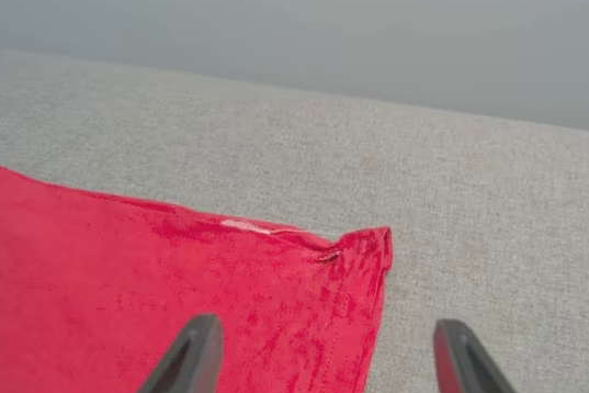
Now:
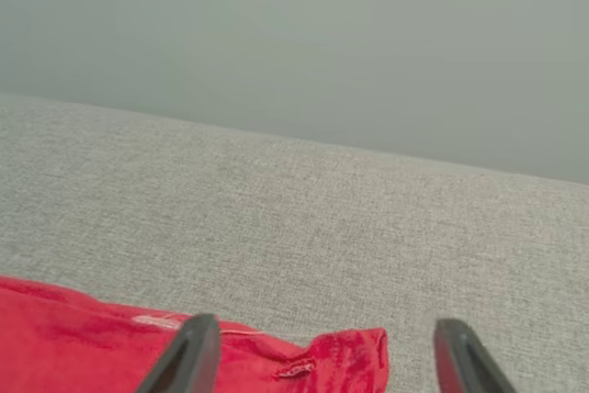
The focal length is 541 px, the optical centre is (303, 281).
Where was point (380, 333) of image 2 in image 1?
[386, 229]
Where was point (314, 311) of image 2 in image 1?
[342, 220]
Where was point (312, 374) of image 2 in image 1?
[340, 257]
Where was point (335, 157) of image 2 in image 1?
[360, 108]
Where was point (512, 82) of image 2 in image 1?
[519, 38]
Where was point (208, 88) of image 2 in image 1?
[250, 48]
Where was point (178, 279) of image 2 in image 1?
[246, 199]
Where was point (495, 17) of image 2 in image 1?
out of view
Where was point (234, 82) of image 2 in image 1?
[272, 42]
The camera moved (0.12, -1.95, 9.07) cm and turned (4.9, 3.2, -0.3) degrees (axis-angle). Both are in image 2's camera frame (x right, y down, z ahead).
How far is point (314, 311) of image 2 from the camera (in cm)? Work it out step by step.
Match in image 1: (342, 220)
Lens distortion: small
Without the rotation = (342, 220) rotated by (-4.9, -3.2, 0.3) degrees = (312, 267)
Parallax in y = 267 - 311 = -44 px
Pixels from centre = 267 - 281 = -14 px
Depth = (focal length * move down - pixels from centre * move ahead) / parallax = (541 * (-1.95) - (-14) * 9.07) / (-44) = (-1054.95 - (-126.98)) / (-44) = -927.97 / (-44) = 21.1 cm
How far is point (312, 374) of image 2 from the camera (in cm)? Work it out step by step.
Match in image 1: (340, 257)
Lens distortion: small
Without the rotation = (340, 257) rotated by (-4.9, -3.2, 0.3) degrees = (310, 303)
Parallax in y = 303 - 374 = -71 px
Pixels from centre = 303 - 281 = 22 px
Depth = (focal length * move down - pixels from centre * move ahead) / parallax = (541 * (-1.95) - 22 * 9.07) / (-71) = (-1054.95 - 199.54) / (-71) = -1254.49 / (-71) = 17.7 cm
